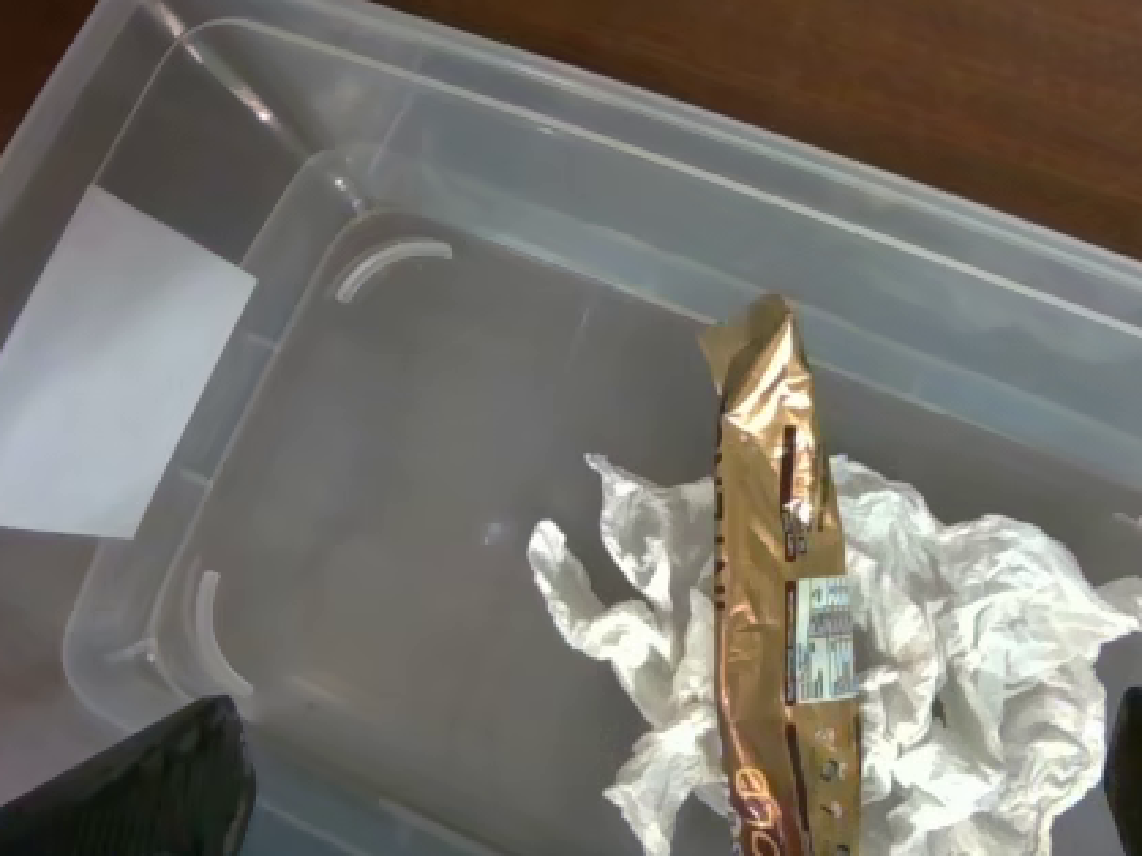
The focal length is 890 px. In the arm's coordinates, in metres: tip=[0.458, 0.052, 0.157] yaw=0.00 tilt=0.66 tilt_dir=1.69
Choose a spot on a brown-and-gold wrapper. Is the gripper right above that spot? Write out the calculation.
Brown-and-gold wrapper: at (783, 620)
Spot straight below the gripper: (723, 669)
Offset right in the image ≈ 0.014 m
Offset up in the image ≈ 0.011 m
Image right, in the arm's axes = (cos(yaw), sin(yaw)) = (cos(0.00), sin(0.00)) = (1.000, 0.000)
Image up, in the arm's axes = (-sin(yaw), cos(yaw)) = (0.000, 1.000)
Move = offset right · image right + offset up · image up = 0.014 · (1.000, 0.000) + 0.011 · (0.000, 1.000) = (0.014, 0.011) m
Goal = tip + move = (0.458, 0.052) + (0.014, 0.011) = (0.472, 0.063) m
Length of the move = √(0.014² + 0.011²) = 0.018 m
Lined up (within 0.02 m)? 0.018 < 0.02, so yes
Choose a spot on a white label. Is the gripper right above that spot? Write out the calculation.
White label: at (827, 682)
Spot straight below the gripper: (723, 669)
Offset right in the image ≈ 0.025 m
Offset up in the image ≈ -0.004 m
Image right, in the arm's axes = (cos(yaw), sin(yaw)) = (cos(0.00), sin(0.00)) = (1.000, 0.000)
Image up, in the arm's axes = (-sin(yaw), cos(yaw)) = (0.000, 1.000)
Move = offset right · image right + offset up · image up = 0.025 · (1.000, 0.000) + (-0.004) · (0.000, 1.000) = (0.025, -0.004) m
Goal = tip + move = (0.458, 0.052) + (0.025, -0.004) = (0.483, 0.048) m
Length of the move = √(0.025² + (-0.004)²) = 0.025 m
Lined up (within 0.02 m)? 0.025 ≥ 0.02, so no
